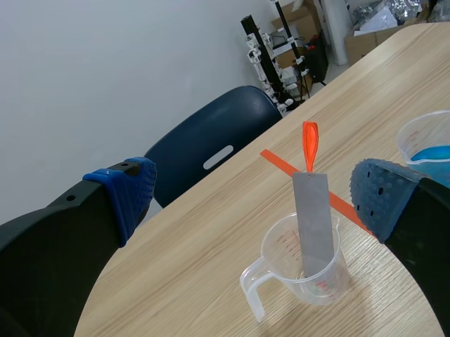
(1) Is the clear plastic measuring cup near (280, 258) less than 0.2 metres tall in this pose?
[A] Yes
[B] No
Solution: [A] Yes
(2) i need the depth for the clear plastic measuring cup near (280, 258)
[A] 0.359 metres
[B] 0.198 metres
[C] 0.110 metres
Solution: [A] 0.359 metres
